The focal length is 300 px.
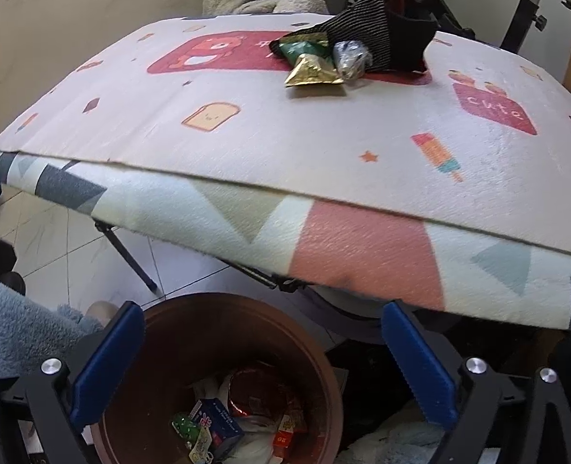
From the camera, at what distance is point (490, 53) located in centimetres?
36.5

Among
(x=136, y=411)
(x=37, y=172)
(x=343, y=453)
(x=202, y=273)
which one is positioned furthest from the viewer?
(x=202, y=273)

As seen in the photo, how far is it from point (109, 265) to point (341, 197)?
0.79 metres

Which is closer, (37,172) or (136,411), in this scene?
(37,172)

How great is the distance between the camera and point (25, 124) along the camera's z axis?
0.31m

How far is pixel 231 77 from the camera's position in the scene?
289mm

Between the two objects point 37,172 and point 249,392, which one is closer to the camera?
point 37,172

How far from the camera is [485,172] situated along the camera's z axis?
177mm

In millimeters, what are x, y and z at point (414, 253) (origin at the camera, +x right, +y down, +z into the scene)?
(69, 12, 149)

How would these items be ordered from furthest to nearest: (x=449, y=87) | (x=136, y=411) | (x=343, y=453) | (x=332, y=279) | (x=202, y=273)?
(x=202, y=273), (x=343, y=453), (x=136, y=411), (x=449, y=87), (x=332, y=279)

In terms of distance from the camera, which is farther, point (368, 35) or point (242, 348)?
point (242, 348)

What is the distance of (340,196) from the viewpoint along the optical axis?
17.2 centimetres

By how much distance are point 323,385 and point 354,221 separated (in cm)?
17.3

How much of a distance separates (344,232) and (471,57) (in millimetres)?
410

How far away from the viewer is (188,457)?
1.100 feet

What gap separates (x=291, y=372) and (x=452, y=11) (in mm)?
1488

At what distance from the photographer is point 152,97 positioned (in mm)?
279

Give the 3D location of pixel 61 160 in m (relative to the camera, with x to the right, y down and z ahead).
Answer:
(-0.225, -0.071, 0.231)

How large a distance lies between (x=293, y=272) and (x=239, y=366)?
0.34 metres

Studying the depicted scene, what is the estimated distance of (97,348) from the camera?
0.07 metres

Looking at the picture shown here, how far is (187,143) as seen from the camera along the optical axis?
0.707 ft

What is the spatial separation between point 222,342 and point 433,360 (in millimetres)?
358

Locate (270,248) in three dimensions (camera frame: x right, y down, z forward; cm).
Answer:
(-0.8, 0.9, 16.3)
